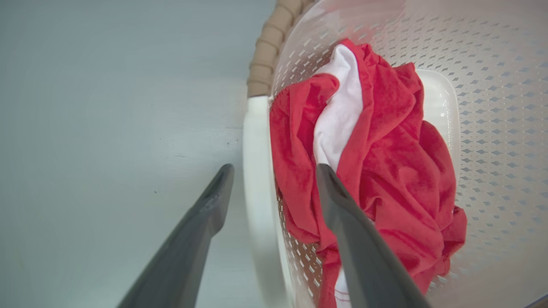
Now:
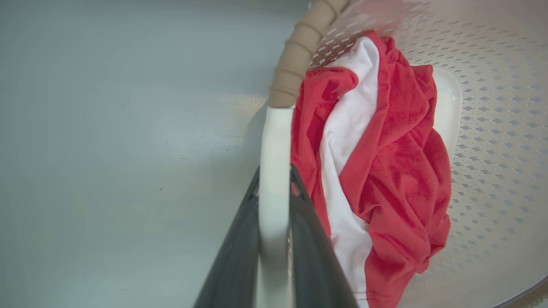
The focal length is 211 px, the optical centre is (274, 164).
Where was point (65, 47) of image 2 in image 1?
[82, 58]
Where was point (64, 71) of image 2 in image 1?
[81, 80]
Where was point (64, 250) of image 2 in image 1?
[78, 253]
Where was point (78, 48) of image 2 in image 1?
[94, 59]
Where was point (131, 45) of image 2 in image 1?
[143, 54]
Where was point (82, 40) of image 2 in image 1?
[97, 52]
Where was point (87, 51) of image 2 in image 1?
[102, 62]
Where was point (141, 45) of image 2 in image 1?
[151, 54]
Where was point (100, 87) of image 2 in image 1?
[114, 94]
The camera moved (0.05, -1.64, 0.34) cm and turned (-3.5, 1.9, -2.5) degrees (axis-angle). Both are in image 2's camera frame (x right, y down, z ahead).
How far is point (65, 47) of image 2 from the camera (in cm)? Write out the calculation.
Match in image 1: (82, 58)
Lens distortion: too large to triangulate
Depth by eye ≈ 17.6 cm
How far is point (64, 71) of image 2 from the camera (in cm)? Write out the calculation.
Match in image 1: (81, 80)
Lens distortion: too large to triangulate
Depth by eye ≈ 17.9 cm
